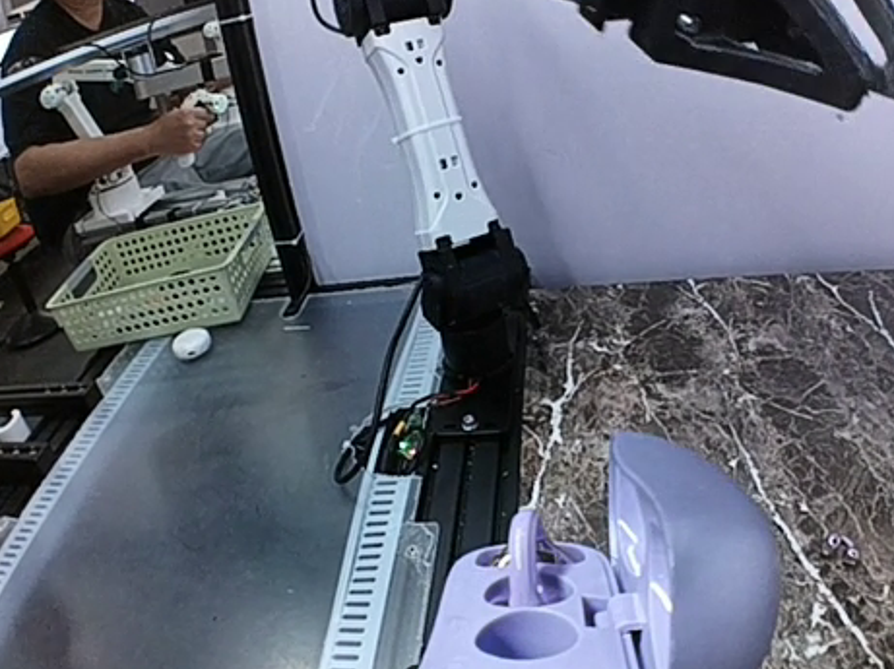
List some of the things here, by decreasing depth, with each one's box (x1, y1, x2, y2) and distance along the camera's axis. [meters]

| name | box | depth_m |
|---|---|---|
| light green plastic basket | [47, 204, 273, 351] | 0.746 |
| white computer mouse | [173, 328, 211, 363] | 0.720 |

